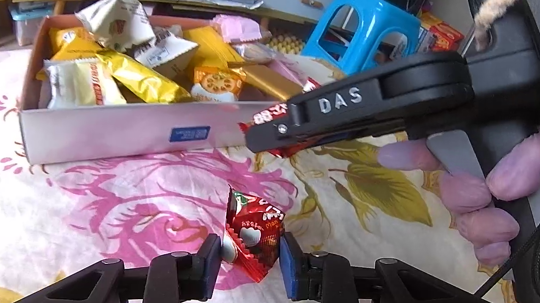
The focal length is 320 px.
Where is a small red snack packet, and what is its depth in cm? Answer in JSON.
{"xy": [253, 229], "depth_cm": 14.0}
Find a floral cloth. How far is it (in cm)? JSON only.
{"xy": [2, 227], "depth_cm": 14.9}
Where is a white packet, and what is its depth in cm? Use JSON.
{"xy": [117, 19], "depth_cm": 24.5}
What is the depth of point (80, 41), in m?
0.24
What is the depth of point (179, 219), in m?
0.20
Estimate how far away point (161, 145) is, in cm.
23.1
